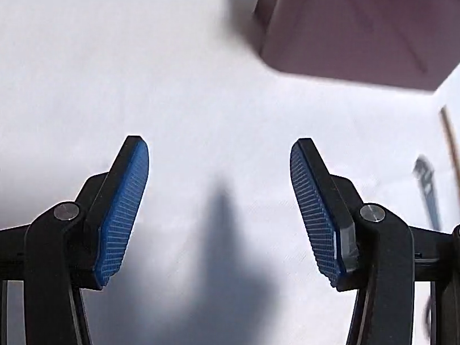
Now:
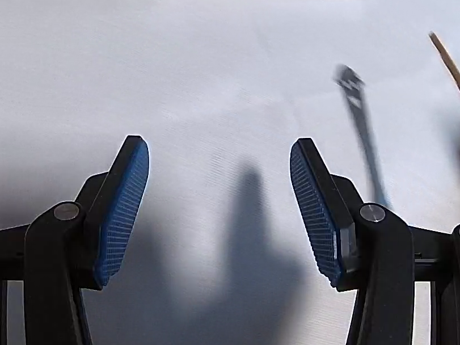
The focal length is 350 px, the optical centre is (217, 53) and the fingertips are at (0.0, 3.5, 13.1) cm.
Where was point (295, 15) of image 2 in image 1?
[385, 108]
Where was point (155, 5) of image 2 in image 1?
[270, 88]
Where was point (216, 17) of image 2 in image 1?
[322, 105]
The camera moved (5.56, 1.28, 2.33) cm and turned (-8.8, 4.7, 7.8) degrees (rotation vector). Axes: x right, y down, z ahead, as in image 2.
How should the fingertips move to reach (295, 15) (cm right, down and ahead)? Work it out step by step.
Match in image 1: (385, 108)
Lens distortion: too large to triangulate
Depth by eye ≈ 23.2 cm
Right of the camera ≈ 5.3 cm
Down from the camera ≈ -2.6 cm
From the fingertips = (right, down, depth) - fingertips = (5.3, -2.6, 23.2) - (0.0, 3.5, 13.1) = (5.3, -6.1, 10.1) cm
If I closed now, would that point be between the fingertips? no
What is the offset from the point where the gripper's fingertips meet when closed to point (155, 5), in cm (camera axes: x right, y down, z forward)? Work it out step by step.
Match in image 1: (270, 88)
Lens distortion: small
Corrected for the turn = (270, 88) rotated by (8.8, -4.7, -7.8) degrees = (241, 29)
Shift in x = 241 - 155 = 86 px
Pixels from centre = 241 - 217 = 24 px
Depth = (focal length · move right - pixels from centre · move ahead) / shift = (350 · 5.56 - 24 · 2.33) / 86 = (1946 - 55.92) / 86 = 1890.08 / 86 = 22.0 cm
Right of the camera = (x - centre x) · depth / focal length = (155 - 217) · 22.0 / 350 = -3.9 cm
Down from the camera = (y - centre y) · depth / focal length = (5 - 53) · 22.0 / 350 = -3.0 cm
From the fingertips = (right, down, depth) - fingertips = (-3.9, -3.0, 22.0) - (0.0, 3.5, 13.1) = (-3.9, -6.5, 8.9) cm
If I closed now, would that point be between the fingertips? no
